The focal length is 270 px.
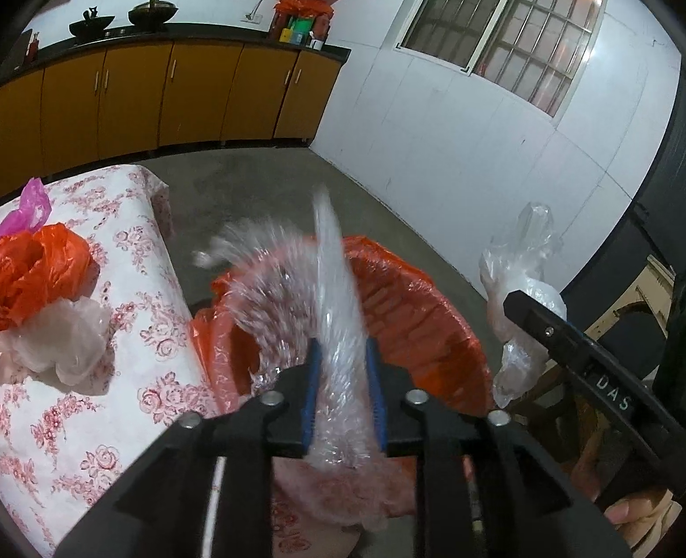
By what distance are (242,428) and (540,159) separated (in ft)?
4.52

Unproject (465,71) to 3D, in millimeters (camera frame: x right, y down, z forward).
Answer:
(655, -1112, 1017)

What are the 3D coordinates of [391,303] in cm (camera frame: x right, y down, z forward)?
(6.3, 3.1, 34.8)

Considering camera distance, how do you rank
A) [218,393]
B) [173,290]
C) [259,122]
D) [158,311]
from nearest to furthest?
[218,393]
[158,311]
[173,290]
[259,122]

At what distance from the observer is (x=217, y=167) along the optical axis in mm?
1305

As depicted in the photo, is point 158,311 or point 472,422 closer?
point 472,422

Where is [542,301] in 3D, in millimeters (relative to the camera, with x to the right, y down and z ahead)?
(126, 14, 137)

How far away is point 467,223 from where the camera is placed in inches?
50.18

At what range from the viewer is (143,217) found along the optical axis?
0.24m

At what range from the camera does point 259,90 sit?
1309 millimetres

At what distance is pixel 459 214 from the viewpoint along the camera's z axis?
4.256ft

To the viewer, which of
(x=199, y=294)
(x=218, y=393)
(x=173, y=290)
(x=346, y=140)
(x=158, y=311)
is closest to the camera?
(x=218, y=393)

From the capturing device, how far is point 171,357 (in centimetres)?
15.8

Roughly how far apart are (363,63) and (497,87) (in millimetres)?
903

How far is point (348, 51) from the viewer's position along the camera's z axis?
4.588 ft

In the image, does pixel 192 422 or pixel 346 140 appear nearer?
pixel 192 422

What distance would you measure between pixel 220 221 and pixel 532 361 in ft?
3.69

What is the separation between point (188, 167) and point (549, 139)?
5.984 ft

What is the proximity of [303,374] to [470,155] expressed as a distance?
1.40 meters

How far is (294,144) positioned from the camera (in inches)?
75.14

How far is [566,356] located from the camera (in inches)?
3.71

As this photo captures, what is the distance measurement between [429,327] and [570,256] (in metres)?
1.11

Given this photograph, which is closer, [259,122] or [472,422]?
[472,422]
